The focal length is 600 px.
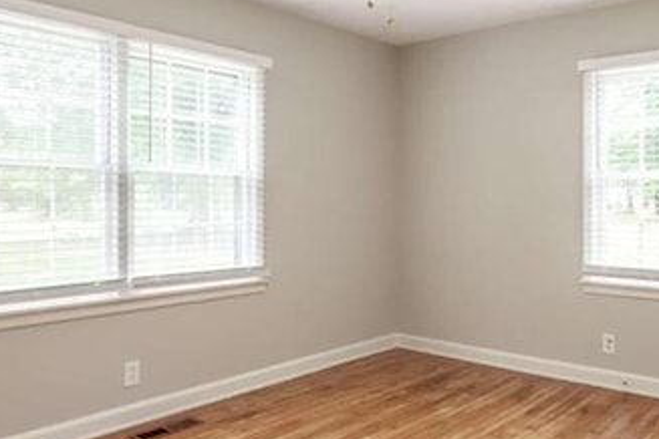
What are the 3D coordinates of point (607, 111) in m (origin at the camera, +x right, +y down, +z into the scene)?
(1.92, -0.75, 3.90)

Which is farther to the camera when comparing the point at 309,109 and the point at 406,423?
the point at 309,109

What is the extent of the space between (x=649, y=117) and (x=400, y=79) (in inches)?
88.1

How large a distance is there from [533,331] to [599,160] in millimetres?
1365

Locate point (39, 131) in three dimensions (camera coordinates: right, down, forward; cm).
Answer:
(-142, -44, 338)

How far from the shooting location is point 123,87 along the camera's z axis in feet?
12.1

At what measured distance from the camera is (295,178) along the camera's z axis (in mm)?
4528

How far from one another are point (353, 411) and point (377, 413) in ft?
0.50

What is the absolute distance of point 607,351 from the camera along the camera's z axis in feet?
12.8

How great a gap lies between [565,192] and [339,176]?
1748mm

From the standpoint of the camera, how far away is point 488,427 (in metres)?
3.32

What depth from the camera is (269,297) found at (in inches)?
172

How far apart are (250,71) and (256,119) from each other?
0.32 meters

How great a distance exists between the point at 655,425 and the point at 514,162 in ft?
6.96

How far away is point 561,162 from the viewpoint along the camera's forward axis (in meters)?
4.17

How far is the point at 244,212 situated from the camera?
427cm

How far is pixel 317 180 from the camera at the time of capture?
15.3 ft

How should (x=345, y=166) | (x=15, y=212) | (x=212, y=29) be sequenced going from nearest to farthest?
(x=15, y=212)
(x=212, y=29)
(x=345, y=166)

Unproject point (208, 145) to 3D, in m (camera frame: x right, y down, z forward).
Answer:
(-0.73, -0.47, 4.07)

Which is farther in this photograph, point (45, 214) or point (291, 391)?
point (291, 391)

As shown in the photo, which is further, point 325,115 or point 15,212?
point 325,115

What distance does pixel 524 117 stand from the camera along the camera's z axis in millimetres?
4385

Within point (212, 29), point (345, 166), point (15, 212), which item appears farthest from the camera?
point (345, 166)
